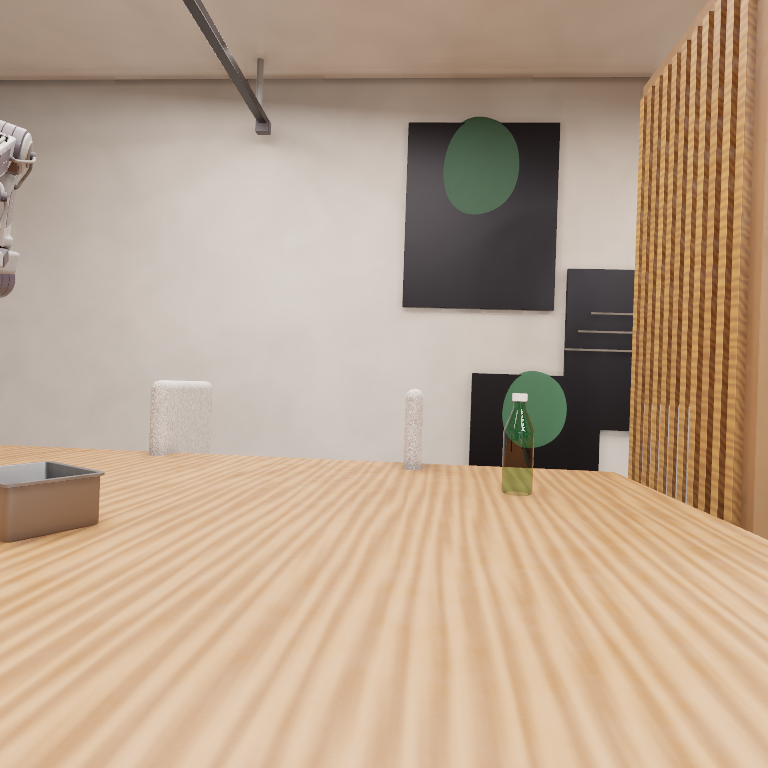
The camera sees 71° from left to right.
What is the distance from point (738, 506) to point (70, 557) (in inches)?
50.77

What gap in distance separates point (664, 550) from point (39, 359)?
3062 millimetres

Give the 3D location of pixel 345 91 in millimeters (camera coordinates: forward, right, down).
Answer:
(2730, -197, -1496)

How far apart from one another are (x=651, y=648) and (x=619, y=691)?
0.093m

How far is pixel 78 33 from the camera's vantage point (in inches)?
96.28

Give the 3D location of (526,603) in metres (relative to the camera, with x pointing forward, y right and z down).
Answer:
(0.571, 0.152, 0.235)

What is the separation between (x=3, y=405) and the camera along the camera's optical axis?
9.344ft

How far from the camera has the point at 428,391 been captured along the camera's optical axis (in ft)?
8.839

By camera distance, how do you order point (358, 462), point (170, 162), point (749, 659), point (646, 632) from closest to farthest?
point (749, 659) → point (646, 632) → point (358, 462) → point (170, 162)

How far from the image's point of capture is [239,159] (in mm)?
2767

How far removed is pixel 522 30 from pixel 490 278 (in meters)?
1.068

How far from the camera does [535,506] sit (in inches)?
41.36

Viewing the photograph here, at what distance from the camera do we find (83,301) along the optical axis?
282.0 centimetres

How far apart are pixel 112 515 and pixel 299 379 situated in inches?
74.10

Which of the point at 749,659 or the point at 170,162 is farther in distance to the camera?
the point at 170,162

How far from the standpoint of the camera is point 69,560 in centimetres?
65.4

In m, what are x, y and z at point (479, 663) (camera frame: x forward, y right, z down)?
(0.443, 0.079, 0.232)

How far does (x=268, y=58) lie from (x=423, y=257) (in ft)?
3.976

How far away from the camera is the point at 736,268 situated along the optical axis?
1.200 metres

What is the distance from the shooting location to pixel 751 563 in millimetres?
736

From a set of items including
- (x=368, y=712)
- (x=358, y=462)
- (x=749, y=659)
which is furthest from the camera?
(x=358, y=462)

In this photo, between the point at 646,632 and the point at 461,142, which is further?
the point at 461,142

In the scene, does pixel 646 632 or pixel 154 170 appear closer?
pixel 646 632
